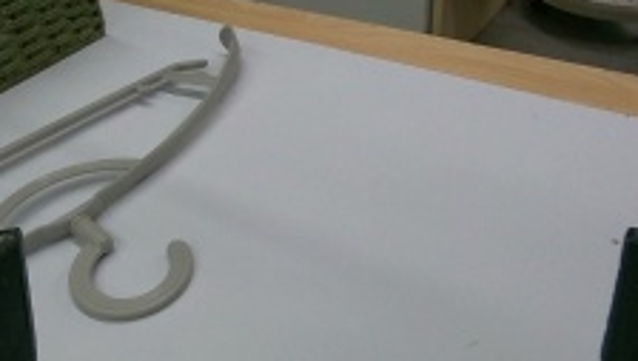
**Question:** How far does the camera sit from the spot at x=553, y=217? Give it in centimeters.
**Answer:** 33.9 cm

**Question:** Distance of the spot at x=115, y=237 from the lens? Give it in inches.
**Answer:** 13.3 in

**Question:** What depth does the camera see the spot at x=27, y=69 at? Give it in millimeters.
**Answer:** 496 mm

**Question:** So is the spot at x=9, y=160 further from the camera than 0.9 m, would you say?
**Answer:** no

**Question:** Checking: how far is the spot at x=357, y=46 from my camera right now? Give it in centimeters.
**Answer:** 53.5 cm

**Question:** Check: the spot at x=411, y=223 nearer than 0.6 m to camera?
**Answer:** yes

